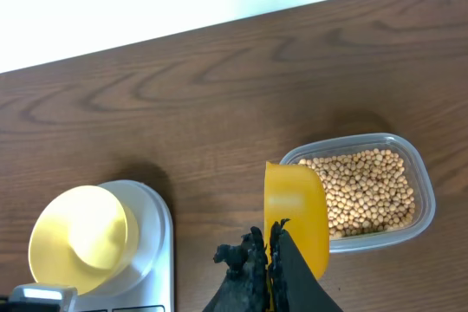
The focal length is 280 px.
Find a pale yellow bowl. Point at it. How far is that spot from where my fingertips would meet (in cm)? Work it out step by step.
Where the fingertips would meet: pixel (258, 257), depth ≈ 9.5 cm
Pale yellow bowl: pixel (83, 242), depth ≈ 35.3 cm
Forward = object depth - fingertip depth = 35.3 - 9.5 = 25.8 cm
Right of the fingertips ≈ -22.2 cm
Down from the fingertips ≈ 7.6 cm
Straight-line distance = √(forward² + right² + down²) = √(25.8² + (-22.2)² + 7.6²) = 34.9 cm
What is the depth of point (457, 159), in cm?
36.4
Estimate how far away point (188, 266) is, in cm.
36.5
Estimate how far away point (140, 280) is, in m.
0.343
